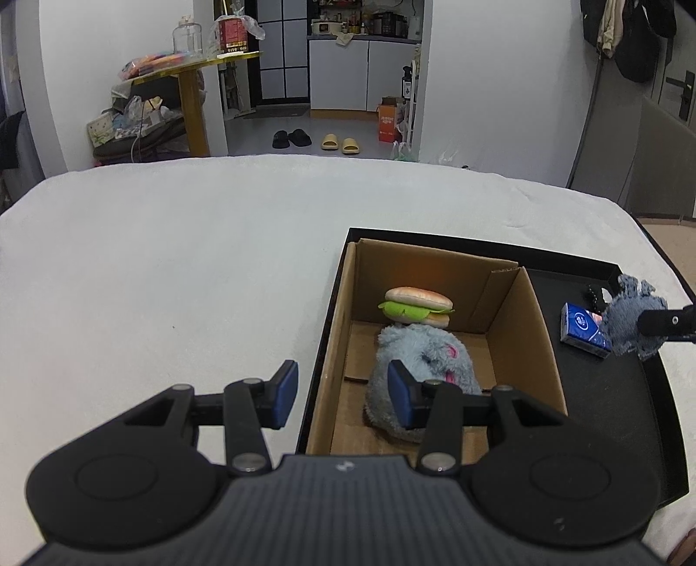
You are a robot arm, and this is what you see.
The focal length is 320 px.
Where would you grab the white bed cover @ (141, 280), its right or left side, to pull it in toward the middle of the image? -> Right.
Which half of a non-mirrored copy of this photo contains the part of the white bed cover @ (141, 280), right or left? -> Left.
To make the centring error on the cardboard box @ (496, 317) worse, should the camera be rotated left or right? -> Left.
